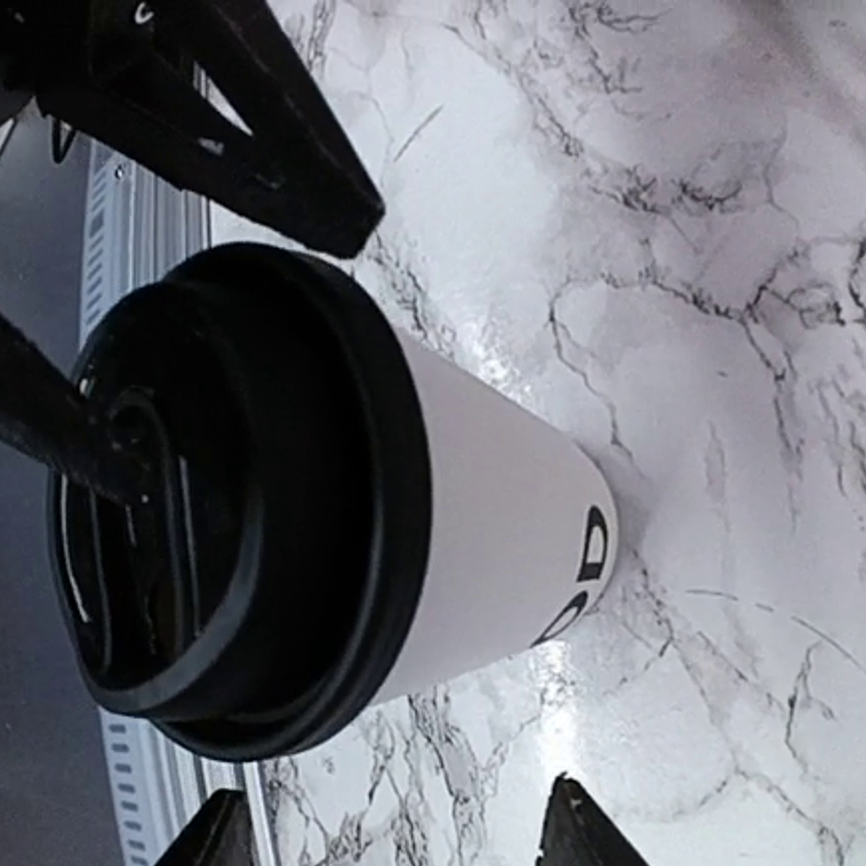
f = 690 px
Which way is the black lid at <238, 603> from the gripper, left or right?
left
